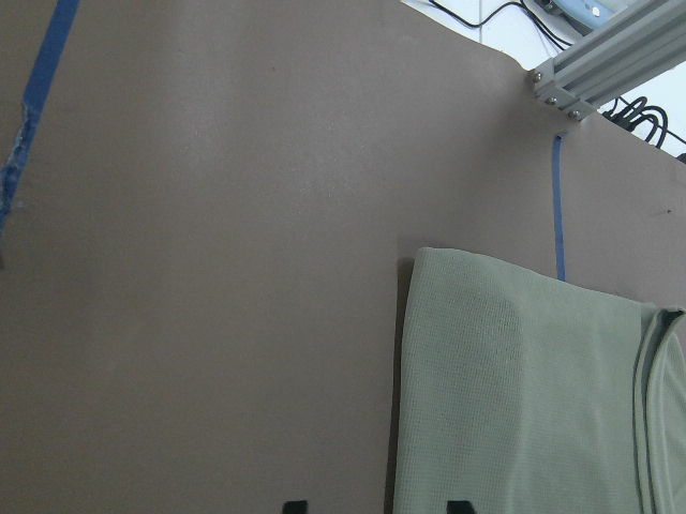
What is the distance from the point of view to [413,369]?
32.6 cm

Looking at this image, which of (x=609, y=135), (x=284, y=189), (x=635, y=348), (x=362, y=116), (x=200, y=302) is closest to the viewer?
(x=200, y=302)

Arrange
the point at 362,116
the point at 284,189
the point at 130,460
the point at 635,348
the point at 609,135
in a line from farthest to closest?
the point at 609,135
the point at 635,348
the point at 362,116
the point at 284,189
the point at 130,460

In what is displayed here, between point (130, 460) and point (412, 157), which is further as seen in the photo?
point (412, 157)

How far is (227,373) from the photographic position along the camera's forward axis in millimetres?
267

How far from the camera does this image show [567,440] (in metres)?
0.38

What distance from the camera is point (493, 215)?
40.2cm

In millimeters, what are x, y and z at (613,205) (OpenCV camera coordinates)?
(268, -54, 494)

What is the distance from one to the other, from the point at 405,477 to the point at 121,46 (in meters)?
0.30

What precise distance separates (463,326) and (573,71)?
25.1cm

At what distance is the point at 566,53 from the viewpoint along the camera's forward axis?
43.9 cm

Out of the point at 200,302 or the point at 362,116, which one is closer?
the point at 200,302

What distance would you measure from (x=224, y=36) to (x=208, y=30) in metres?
0.01

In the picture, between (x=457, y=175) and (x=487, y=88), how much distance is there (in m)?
0.10

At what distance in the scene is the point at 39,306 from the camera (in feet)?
0.76

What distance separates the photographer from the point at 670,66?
41.0 centimetres

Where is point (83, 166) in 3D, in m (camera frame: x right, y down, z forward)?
(-0.134, -0.048, 0.256)

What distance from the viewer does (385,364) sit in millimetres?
317

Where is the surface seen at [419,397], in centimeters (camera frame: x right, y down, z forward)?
(4.9, 8.9, 32.2)

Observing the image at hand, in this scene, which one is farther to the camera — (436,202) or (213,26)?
(436,202)

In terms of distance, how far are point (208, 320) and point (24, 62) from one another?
0.16 m

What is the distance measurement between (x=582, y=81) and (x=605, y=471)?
329 mm

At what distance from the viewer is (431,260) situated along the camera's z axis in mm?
347
